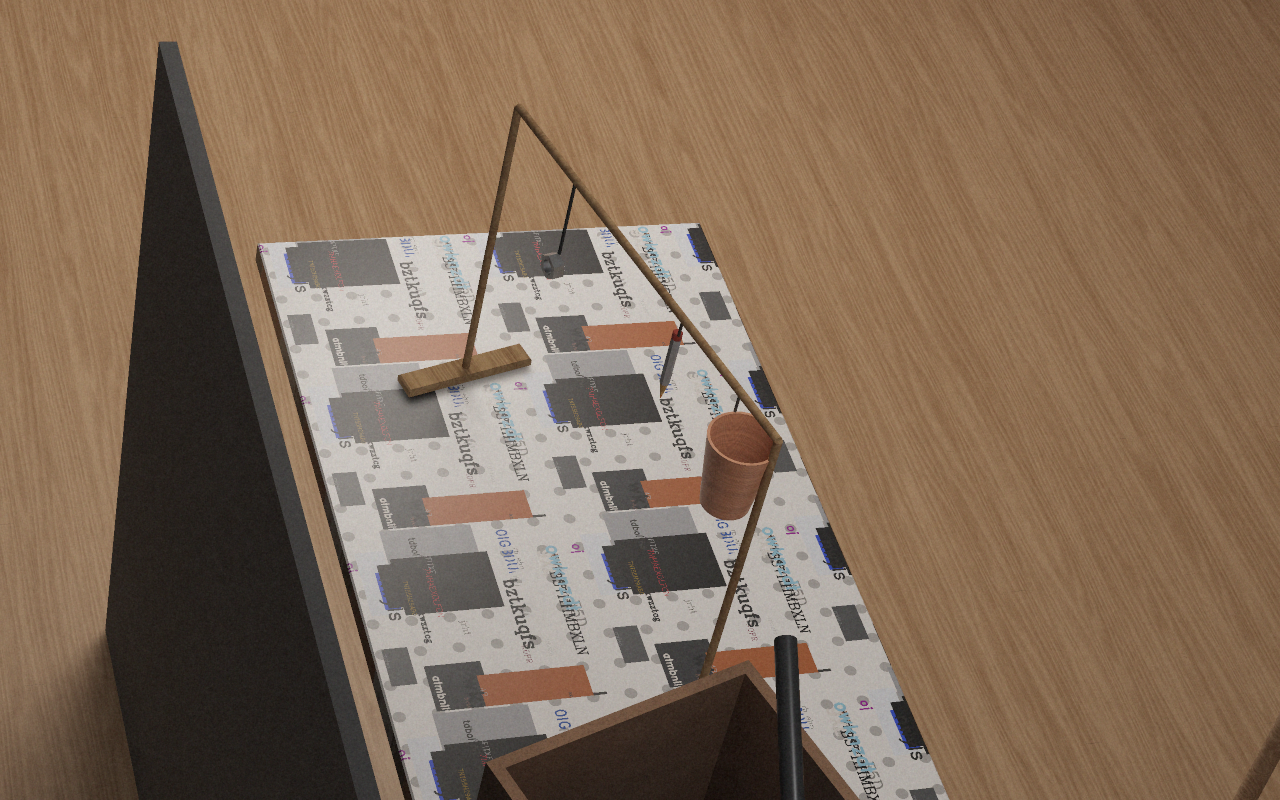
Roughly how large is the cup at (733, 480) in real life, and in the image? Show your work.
Real size ~ 10.7 cm
Opposite edges: (729, 520), (742, 412)
Apparent size = sqrt((742 - 729)**2 + (520 - 412)**2) = 109 px
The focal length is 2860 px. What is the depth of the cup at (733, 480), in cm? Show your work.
Distance from the camera = focal length * real size / apparent size = 2860 * 10.7 / 109 = 280.8 cm
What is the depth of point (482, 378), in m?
3.30
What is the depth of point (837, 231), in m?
4.73
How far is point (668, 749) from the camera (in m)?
2.77
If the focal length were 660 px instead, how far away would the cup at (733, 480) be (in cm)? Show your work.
Distance from the camera = focal length * real size / apparent size = 660 * 10.7 / 109 = 64.8 cm
